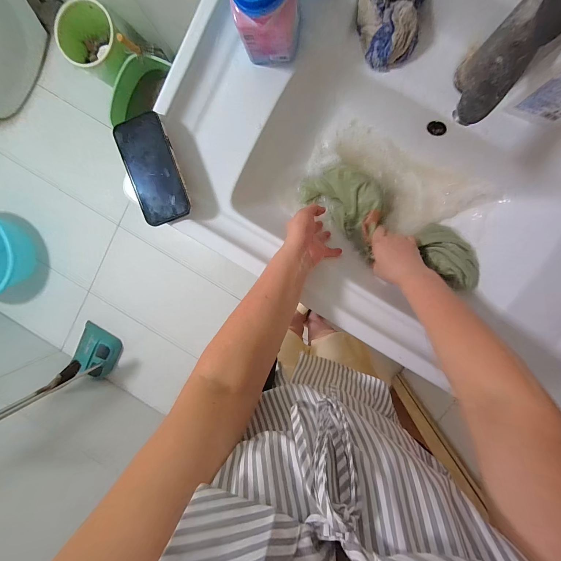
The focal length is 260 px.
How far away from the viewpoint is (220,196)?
45.6 cm

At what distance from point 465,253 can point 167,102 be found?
565mm

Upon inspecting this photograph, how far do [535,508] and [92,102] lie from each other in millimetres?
2146

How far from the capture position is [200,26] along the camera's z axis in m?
0.39

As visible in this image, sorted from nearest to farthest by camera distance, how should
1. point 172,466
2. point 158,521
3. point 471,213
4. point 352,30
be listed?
point 158,521 → point 172,466 → point 352,30 → point 471,213

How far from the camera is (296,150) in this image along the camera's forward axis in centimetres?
49.5

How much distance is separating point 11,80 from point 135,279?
1.06 m

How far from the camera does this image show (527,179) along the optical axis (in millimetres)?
422

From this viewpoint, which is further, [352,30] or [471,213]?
[471,213]

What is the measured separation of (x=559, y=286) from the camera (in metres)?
0.42

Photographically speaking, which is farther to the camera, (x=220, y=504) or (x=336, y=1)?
(x=336, y=1)

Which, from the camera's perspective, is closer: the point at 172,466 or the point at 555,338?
the point at 172,466

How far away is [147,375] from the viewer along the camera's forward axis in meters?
1.52

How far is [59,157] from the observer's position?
4.496 feet

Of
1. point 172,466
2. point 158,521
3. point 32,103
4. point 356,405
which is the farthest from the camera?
point 32,103

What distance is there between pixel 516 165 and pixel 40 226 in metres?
1.98

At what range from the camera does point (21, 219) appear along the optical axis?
137.6 centimetres

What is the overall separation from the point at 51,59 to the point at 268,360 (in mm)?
1870

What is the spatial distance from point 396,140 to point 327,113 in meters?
0.14

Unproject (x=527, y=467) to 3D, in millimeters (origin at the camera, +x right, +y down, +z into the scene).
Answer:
(202, 154, 216)

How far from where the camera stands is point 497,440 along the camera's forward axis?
0.816 feet

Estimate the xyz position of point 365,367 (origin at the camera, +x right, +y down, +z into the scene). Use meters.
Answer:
(0.198, 0.204, 0.619)

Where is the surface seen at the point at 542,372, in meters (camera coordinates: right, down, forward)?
(0.416, 0.146, 0.419)
